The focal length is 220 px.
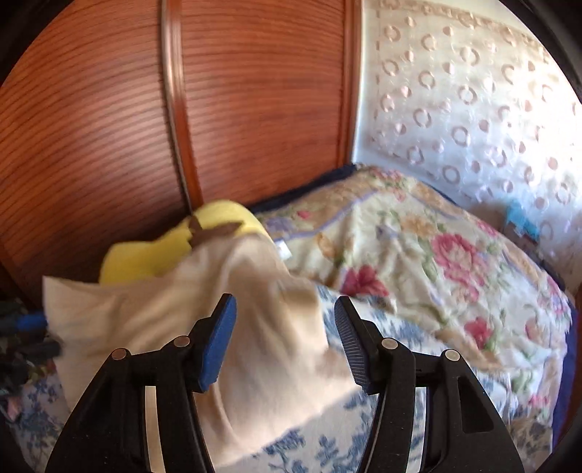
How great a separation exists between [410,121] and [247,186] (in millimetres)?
1445

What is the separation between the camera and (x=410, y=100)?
1.245m

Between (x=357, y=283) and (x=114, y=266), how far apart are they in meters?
0.529

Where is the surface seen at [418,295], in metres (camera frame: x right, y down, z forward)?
(0.347, 0.142, 0.496)

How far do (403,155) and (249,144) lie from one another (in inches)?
56.62

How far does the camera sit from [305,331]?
5.31 inches

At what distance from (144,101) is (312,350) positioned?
623 mm

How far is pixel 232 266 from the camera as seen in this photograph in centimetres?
17.0

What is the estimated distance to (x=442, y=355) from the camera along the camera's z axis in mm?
64

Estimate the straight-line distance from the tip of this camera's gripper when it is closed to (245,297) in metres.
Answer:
0.033

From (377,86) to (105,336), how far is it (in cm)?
202.8

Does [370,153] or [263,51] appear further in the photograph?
[370,153]

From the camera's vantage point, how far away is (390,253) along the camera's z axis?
62.7cm

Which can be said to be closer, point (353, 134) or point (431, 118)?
point (353, 134)

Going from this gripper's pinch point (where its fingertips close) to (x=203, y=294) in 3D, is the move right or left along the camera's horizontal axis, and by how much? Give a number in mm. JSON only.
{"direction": "left", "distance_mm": 62}

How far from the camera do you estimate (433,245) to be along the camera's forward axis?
2.163 ft

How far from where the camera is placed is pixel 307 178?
0.896 metres

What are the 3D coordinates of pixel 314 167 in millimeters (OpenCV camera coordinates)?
(120, -308, 893)

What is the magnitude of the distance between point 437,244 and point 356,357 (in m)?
0.776

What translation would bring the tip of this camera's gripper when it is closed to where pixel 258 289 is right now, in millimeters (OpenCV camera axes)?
(-19, -4, 21)

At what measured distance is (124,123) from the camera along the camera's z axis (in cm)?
39.5

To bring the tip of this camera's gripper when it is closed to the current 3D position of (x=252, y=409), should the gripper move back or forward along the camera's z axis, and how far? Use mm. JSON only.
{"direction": "back", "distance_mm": 33}

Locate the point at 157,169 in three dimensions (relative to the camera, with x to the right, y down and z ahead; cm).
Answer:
(-35.2, -19.9, 52.4)

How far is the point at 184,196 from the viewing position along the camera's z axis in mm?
626

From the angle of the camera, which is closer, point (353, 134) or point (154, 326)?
point (154, 326)

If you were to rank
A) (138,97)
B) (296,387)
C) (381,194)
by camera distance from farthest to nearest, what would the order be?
(381,194) → (138,97) → (296,387)

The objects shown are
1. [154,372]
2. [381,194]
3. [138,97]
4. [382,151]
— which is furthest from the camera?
[382,151]
